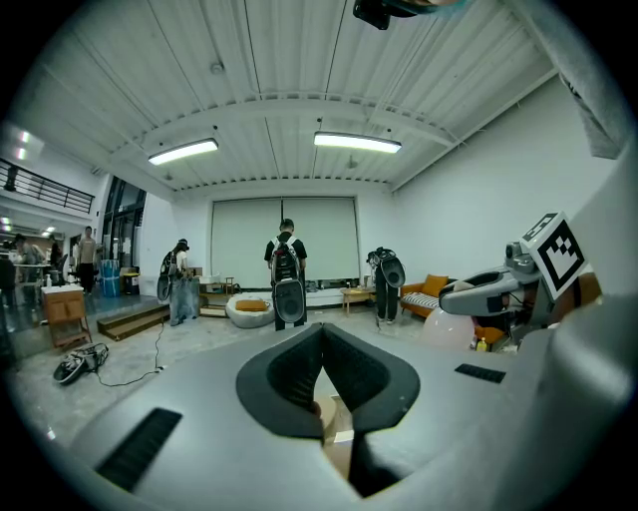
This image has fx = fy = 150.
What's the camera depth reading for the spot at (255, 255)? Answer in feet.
11.0 feet
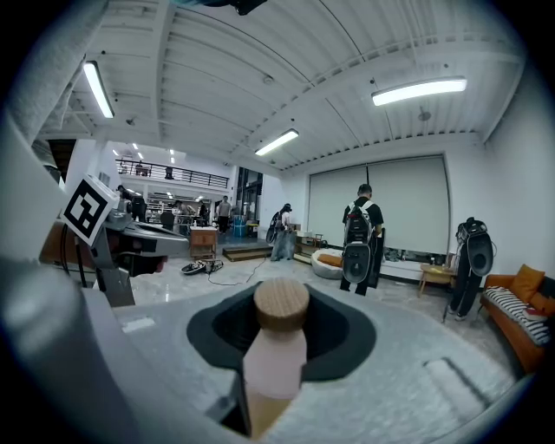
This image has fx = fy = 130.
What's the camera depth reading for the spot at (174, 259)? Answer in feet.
8.4 feet
